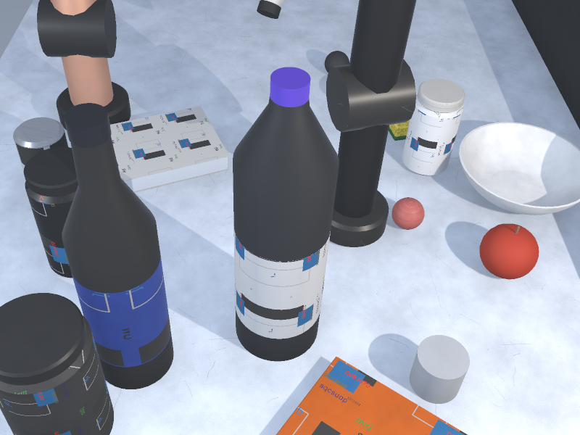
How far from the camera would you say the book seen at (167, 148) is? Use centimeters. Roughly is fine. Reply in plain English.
88 cm.
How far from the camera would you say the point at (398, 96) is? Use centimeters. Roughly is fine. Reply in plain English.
67 cm.
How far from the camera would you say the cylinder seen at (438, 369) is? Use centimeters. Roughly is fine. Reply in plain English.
63 cm.
